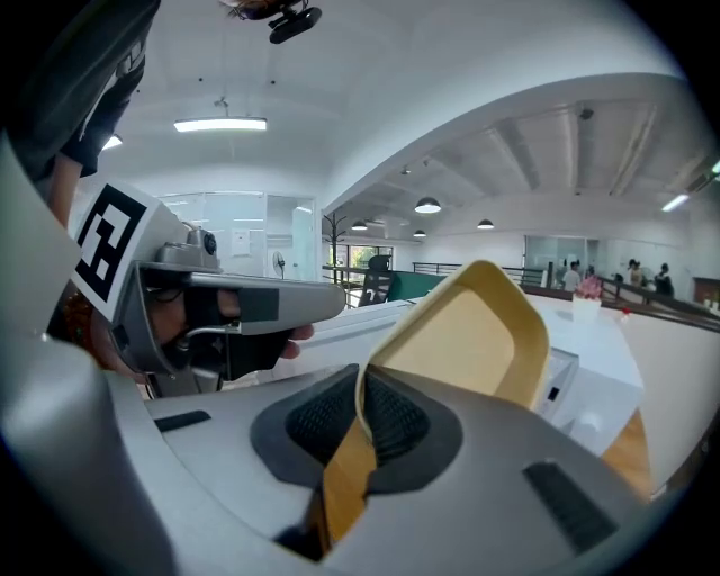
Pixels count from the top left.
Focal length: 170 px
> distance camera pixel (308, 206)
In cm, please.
Looks like 316.5 centimetres.
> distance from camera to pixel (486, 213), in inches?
169.7 inches.
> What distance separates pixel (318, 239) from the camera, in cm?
I'd say 321.6 centimetres.
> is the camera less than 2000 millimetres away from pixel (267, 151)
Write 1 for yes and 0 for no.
0
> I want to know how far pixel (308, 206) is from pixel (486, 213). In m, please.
About 5.077 metres.
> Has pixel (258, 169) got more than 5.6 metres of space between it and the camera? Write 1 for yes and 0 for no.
0
